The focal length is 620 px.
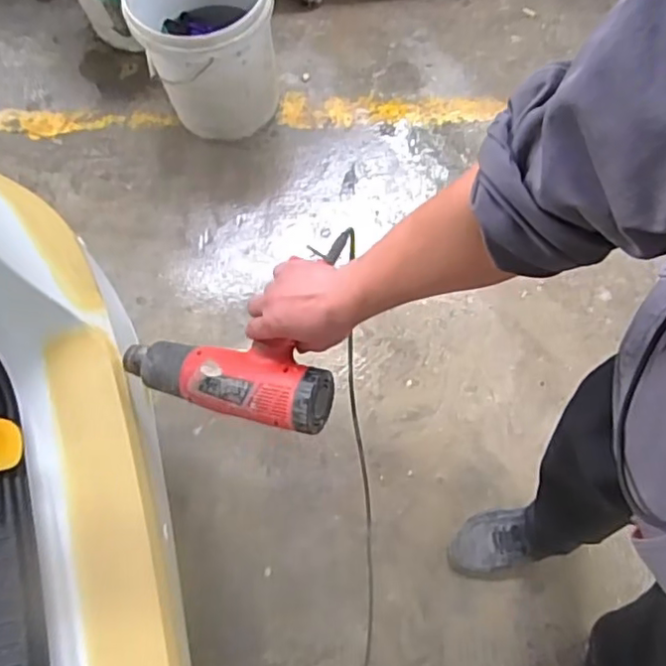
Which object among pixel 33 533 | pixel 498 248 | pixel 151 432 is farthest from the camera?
pixel 151 432

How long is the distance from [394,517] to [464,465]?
0.612ft

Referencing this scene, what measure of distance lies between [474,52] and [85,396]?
145.6 cm

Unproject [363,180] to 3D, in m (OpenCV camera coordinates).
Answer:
(0.088, -0.405, 1.590)

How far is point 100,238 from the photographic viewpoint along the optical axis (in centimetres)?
160.3

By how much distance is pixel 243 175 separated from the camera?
5.344 ft

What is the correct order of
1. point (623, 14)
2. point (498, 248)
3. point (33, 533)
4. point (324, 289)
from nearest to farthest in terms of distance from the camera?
point (623, 14) → point (498, 248) → point (324, 289) → point (33, 533)

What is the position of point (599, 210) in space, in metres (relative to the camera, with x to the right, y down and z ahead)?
(0.140, -0.065, 0.311)

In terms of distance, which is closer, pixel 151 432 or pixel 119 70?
pixel 151 432

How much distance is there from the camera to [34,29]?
5.883 feet

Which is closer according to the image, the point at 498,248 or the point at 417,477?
the point at 498,248

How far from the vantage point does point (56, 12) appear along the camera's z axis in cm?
183.8

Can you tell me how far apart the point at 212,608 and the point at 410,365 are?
0.643 meters

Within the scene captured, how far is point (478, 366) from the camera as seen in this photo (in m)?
1.419

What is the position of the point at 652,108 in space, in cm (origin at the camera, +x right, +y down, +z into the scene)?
(13.8, -9.7, 25.3)

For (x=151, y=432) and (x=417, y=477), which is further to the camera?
(x=417, y=477)

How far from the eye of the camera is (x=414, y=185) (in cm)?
157.1

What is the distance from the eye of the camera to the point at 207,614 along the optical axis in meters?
1.240

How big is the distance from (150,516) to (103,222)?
3.408 ft

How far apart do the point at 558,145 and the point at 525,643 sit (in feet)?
3.832

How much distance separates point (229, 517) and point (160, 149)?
0.980 meters

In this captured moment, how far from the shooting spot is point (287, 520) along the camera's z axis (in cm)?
131.5

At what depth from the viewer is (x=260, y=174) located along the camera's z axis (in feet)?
5.322
